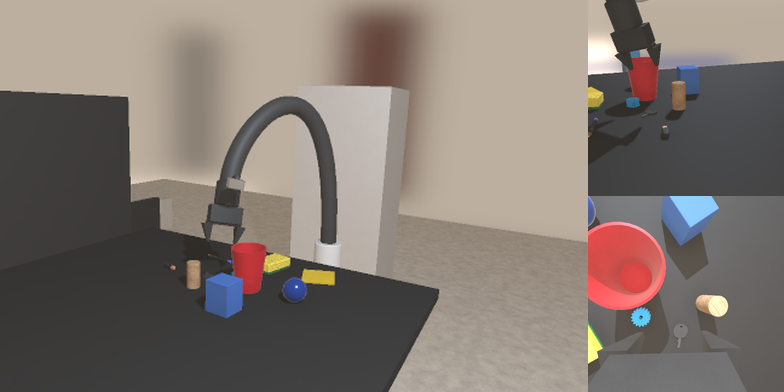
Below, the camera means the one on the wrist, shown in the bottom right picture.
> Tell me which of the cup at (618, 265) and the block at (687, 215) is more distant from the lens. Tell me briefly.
Probably the cup.
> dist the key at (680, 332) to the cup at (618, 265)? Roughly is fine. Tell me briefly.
They're about 159 millimeters apart.
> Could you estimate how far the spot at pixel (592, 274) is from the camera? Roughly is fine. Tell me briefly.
144 millimeters from the camera.
